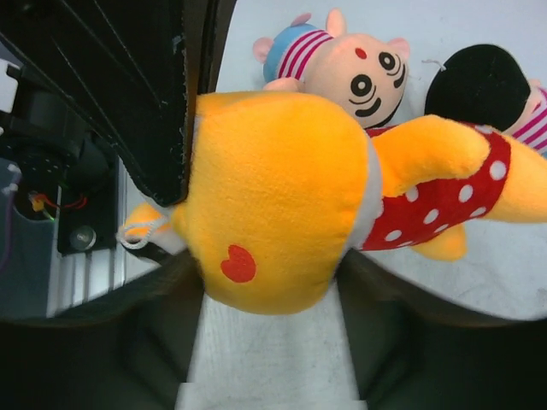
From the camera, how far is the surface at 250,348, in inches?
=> Approximately 13.6 inches.
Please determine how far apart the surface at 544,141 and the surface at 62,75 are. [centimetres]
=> The distance is about 40.8 centimetres.
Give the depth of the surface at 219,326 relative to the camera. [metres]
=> It's 0.353 metres away.
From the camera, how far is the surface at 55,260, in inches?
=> 15.4 inches, roughly.
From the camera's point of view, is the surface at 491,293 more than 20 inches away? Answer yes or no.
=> no
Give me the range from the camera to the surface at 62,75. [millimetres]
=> Roughly 103 millimetres.
